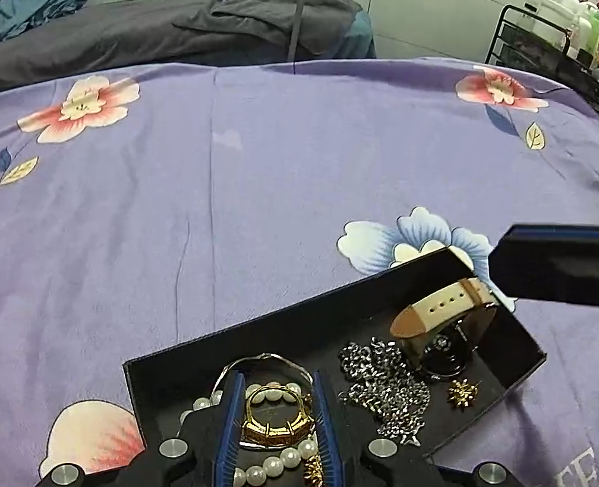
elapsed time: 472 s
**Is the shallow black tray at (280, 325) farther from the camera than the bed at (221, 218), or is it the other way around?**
bed

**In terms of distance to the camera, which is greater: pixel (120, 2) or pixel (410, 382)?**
pixel (120, 2)

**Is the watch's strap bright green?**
No, the watch's strap is tan and brown.

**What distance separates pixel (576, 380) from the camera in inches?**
7.4

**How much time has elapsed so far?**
So far, 472 seconds have elapsed.

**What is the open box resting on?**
A purple floral cloth

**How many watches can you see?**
One

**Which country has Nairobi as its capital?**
Kenya

